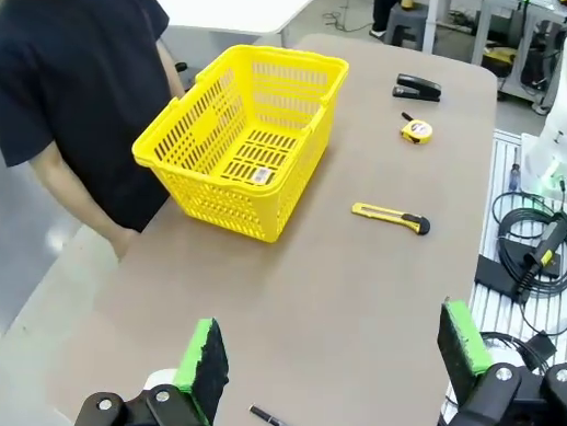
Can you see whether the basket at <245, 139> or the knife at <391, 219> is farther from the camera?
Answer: basket
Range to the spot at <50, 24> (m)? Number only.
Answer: 0.528
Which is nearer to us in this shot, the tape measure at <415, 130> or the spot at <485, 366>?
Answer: spot at <485, 366>
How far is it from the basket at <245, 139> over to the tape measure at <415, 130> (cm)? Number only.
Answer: 37.1
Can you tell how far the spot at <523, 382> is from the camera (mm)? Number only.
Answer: 87
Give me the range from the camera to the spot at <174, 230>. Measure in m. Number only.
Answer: 0.727
